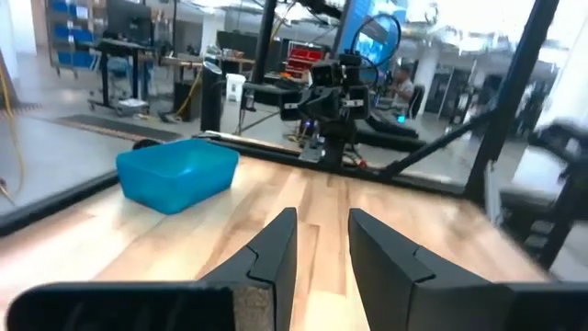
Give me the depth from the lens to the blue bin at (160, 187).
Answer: approx. 44.1 cm
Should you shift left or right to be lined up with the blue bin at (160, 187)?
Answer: left
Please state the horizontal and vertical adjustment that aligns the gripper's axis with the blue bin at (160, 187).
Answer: left by 21.4 cm, down by 12.1 cm
